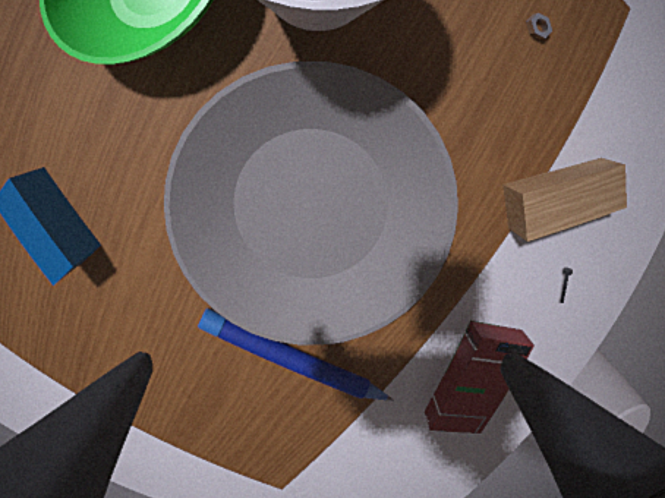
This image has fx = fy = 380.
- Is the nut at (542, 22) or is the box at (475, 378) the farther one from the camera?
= box
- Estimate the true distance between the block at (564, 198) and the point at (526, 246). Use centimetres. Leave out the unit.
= 4.5
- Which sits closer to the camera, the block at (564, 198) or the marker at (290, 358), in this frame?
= block
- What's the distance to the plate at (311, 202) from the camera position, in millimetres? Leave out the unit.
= 199
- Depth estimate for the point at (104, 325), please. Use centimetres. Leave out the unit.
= 22.5
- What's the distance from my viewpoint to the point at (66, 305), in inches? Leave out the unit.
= 8.6
